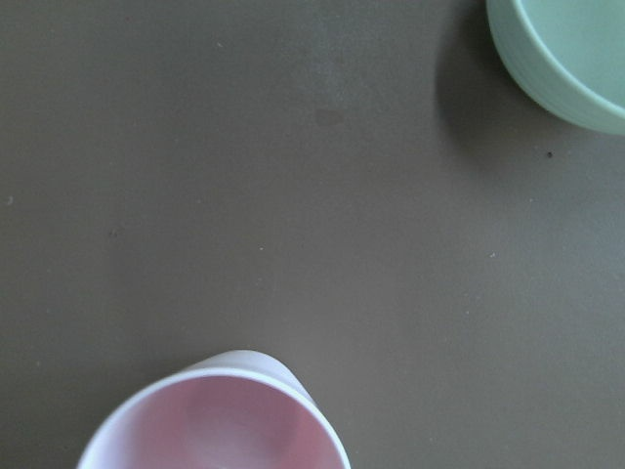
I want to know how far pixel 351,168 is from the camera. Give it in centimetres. The camera is 21.6 cm from pixel 351,168.
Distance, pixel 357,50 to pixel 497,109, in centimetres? 7.5 cm or so.
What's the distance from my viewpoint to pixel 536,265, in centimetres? The depth is 21.8 cm.
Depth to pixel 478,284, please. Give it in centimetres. Maybe 21.6 cm.
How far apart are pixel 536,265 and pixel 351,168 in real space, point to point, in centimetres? roughly 10.1 cm
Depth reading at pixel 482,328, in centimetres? The camera is 21.4 cm from pixel 482,328.
